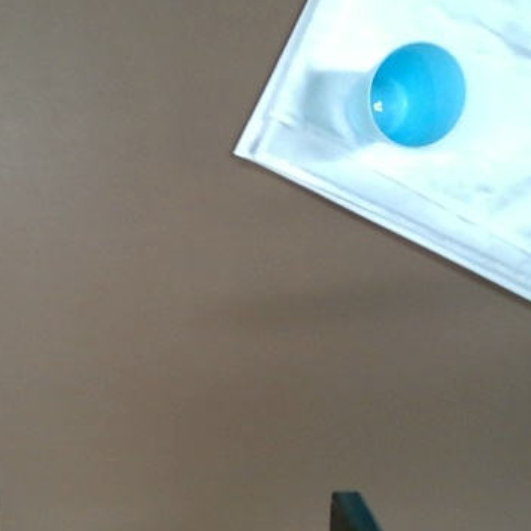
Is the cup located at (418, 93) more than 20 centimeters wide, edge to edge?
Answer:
Nope
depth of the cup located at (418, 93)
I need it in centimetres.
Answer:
48.3 centimeters, roughly.
